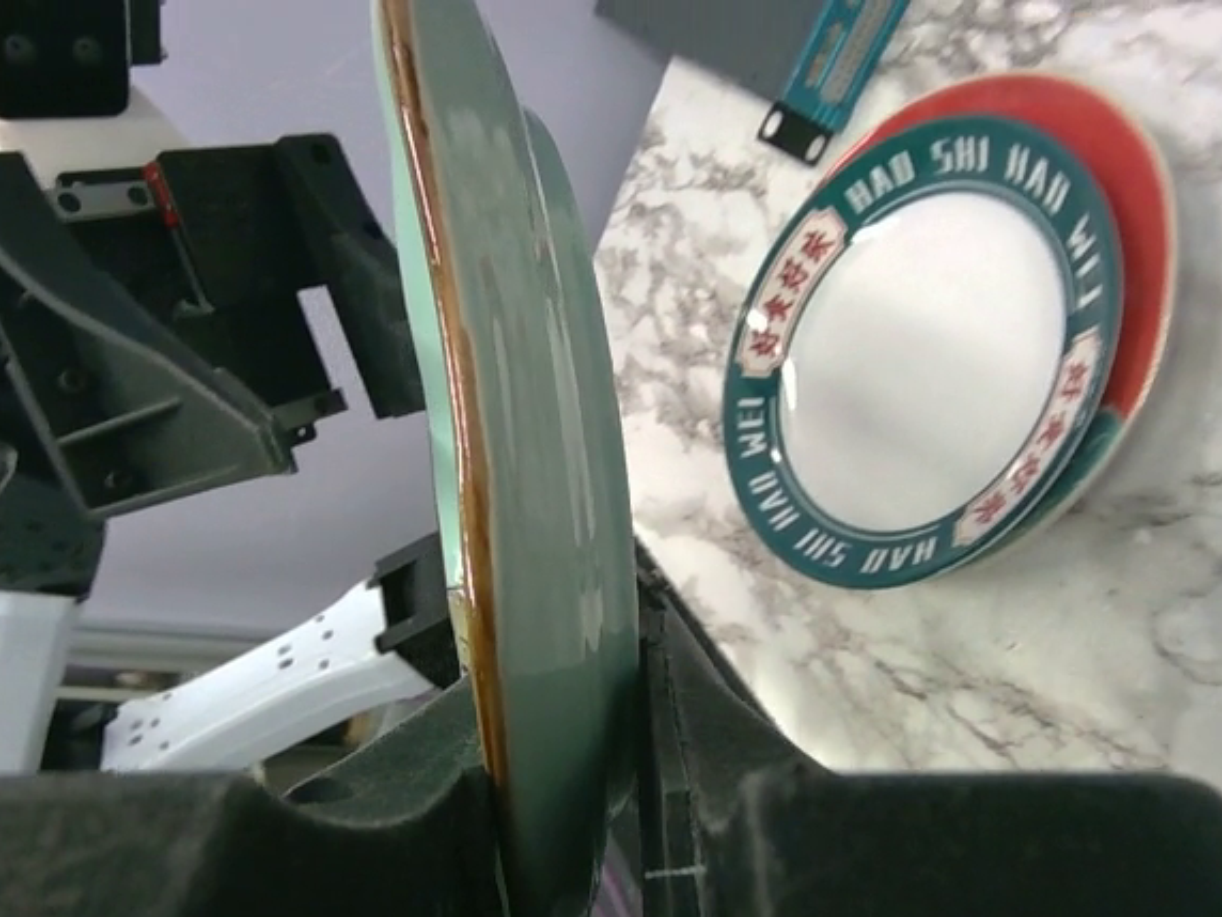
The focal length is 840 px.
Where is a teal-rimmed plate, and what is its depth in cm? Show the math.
Pixel: (921, 347)
Opposite edges: (810, 575), (1033, 128)
Size in pixels = √((1033 − 810)² + (575 − 128)²) = 500 px
Actual size ≈ 19.5 cm
Depth = focal length × actual size / size in pixels = 840 × 19.5 / 500 = 32.8 cm
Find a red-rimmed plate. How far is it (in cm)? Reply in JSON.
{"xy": [1064, 107], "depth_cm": 30.4}
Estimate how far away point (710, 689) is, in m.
0.10
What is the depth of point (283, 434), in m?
0.21
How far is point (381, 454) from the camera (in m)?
0.76
